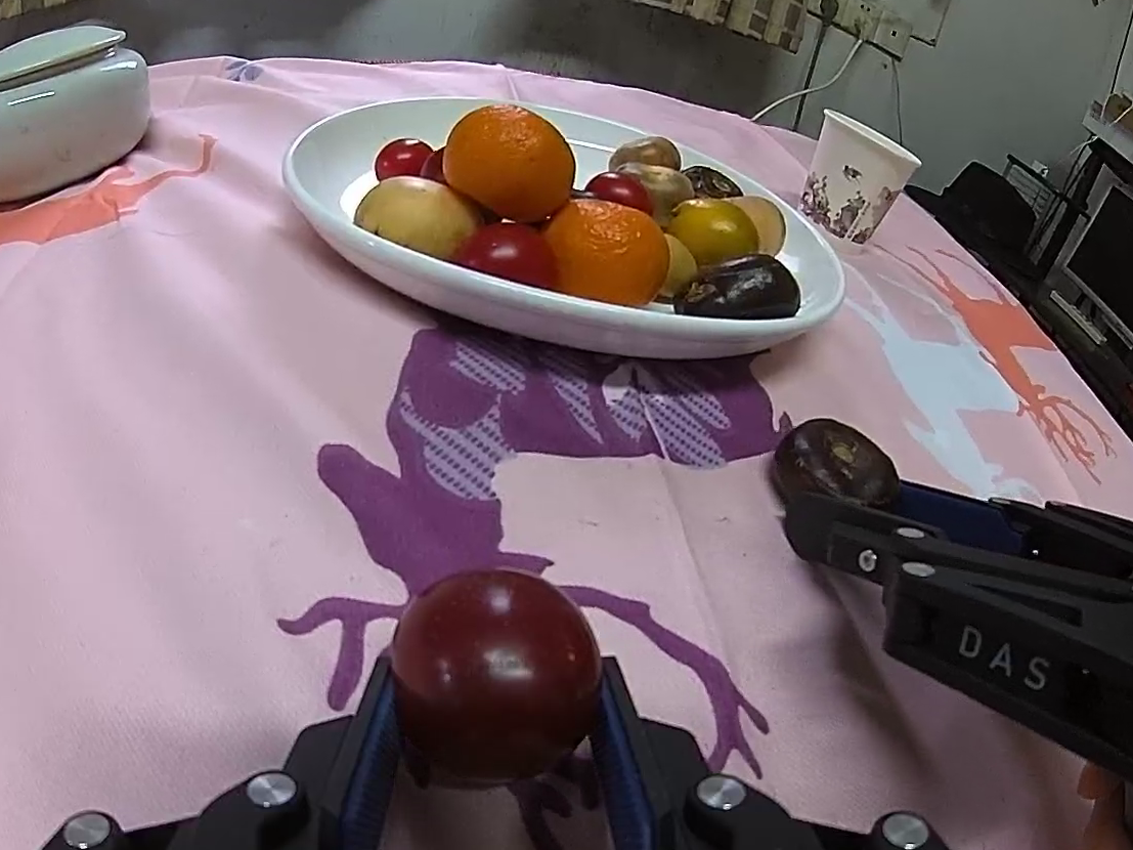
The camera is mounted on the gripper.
If this photo were rotated 90 degrees clockwise, would the dark red round fruit at x=497, y=674 be below or above the white lidded ceramic jar at x=43, y=115?
a. above b. below
Answer: b
When painting this scene from back to front, would the dark red round fruit at x=497, y=674 be painted after the white lidded ceramic jar at x=43, y=115?
a. no b. yes
Answer: b
Suppose a lens blur is added that grows stronger with distance from the camera. Which of the white lidded ceramic jar at x=43, y=115 or the dark red round fruit at x=497, y=674 would be more blurred?
a. the white lidded ceramic jar b. the dark red round fruit
Answer: a
To increase the gap between the dark red round fruit at x=497, y=674 and the white lidded ceramic jar at x=43, y=115 by moving only the dark red round fruit at x=497, y=674, do I sweep it left or right in the image?
a. left b. right
Answer: b
